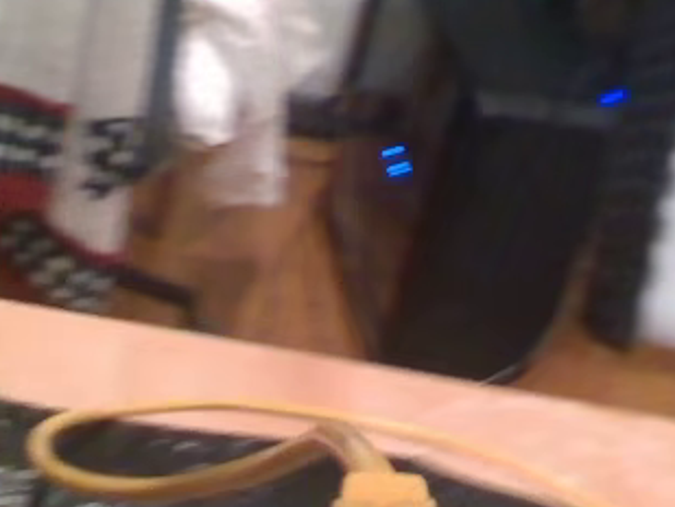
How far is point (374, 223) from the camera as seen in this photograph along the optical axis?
204.8 cm

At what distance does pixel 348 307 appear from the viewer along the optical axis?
2110 millimetres

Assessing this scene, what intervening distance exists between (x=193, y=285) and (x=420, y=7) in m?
0.546

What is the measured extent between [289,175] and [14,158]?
4.170 feet

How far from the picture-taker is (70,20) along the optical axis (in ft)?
3.611

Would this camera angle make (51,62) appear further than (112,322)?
Yes

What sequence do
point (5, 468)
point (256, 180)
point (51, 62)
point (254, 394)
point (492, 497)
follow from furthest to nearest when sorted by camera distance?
point (256, 180) → point (51, 62) → point (254, 394) → point (492, 497) → point (5, 468)

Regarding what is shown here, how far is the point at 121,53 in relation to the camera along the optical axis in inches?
45.62

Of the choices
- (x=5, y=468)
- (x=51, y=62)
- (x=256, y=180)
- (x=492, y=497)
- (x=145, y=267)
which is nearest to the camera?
(x=5, y=468)

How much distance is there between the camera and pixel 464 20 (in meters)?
1.929

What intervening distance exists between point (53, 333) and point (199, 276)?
4.519 ft

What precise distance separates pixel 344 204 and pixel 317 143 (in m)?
0.341

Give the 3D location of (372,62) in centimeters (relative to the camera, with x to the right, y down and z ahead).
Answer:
(5.7, -31.3, 218.1)

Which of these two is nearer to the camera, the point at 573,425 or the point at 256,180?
the point at 573,425

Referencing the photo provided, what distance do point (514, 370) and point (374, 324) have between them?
23.9cm

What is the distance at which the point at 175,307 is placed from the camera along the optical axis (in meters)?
2.021

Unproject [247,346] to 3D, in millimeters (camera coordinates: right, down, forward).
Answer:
(-49, 51, 740)

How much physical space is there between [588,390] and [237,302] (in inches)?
23.43

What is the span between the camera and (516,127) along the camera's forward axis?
1732 mm

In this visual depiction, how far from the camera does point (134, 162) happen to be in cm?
124.0

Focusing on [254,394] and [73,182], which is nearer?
[254,394]

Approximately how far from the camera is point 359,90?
7.310 feet

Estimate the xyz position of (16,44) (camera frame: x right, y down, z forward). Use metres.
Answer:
(-0.255, -0.166, 1.083)
